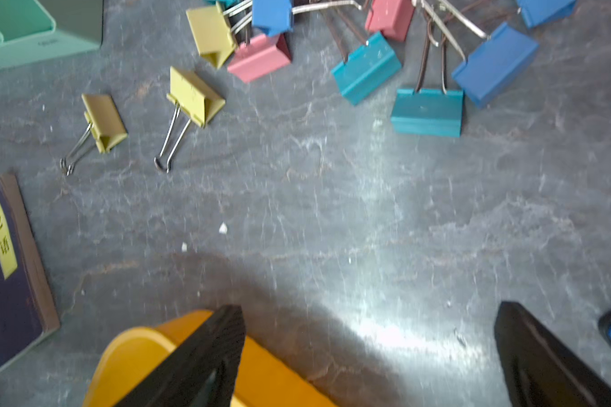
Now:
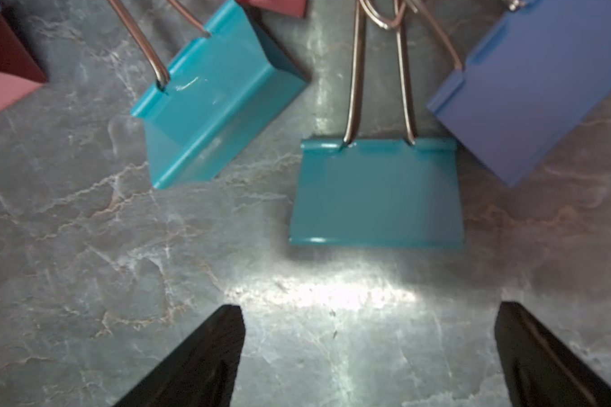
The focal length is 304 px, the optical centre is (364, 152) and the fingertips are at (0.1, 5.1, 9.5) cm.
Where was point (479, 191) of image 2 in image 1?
[474, 118]
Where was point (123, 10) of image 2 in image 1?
[335, 34]
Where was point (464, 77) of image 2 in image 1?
[466, 63]
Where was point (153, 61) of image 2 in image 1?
[343, 53]
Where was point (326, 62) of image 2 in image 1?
[411, 59]
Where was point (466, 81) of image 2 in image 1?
[467, 65]
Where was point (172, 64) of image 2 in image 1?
[350, 55]
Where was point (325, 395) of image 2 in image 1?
[389, 221]
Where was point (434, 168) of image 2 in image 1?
[453, 100]
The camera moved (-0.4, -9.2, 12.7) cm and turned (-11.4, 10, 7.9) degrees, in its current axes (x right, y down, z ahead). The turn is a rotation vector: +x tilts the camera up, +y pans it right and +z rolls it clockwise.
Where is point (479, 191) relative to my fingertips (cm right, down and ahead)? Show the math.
Match in image 1: (474, 118)
Lens distortion: small
Corrected for the turn = (474, 118) rotated by (11.4, -10, -7.9) degrees = (411, 46)
Shift in y = 46 - 191 = -145 px
Pixels from centre = 46 - 152 = -106 px
Depth = (focal length * move down - pixels from centre * move ahead) / shift = (304 * (-9.2) - (-106) * 12.7) / (-145) = (-2796.8 - (-1346.2)) / (-145) = -1450.6 / (-145) = 10.0 cm
Right of the camera = (x - centre x) * depth / focal length = (479 - 364) * 10.0 / 304 = 3.8 cm
Down from the camera = (y - centre y) * depth / focal length = (191 - 152) * 10.0 / 304 = 1.3 cm
Offset = (right, down, depth) - fingertips = (3.8, 1.3, 10.0) - (0.1, 5.1, 9.5) = (3.7, -3.8, 0.5) cm
If I closed now, would that point be between the fingertips? no
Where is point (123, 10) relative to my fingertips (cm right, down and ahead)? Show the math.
Match in image 1: (335, 34)
Lens distortion: small
Corrected for the turn = (335, 34) rotated by (11.4, -10, -7.9) degrees = (250, -39)
Shift in x = 250 - 123 = 127 px
Pixels from centre = 250 - 364 = -114 px
Depth = (focal length * move right - pixels from centre * move ahead) / shift = (304 * (-0.4) - (-114) * 12.7) / 127 = (-121.6 - (-1447.8)) / 127 = 1326.2 / 127 = 10.4 cm
Right of the camera ≈ -8.3 cm
Down from the camera ≈ -4.6 cm
Offset = (right, down, depth) - fingertips = (-8.3, -4.6, 10.4) - (0.1, 5.1, 9.5) = (-8.4, -9.7, 0.9) cm
If I closed now, would that point be between the fingertips? no
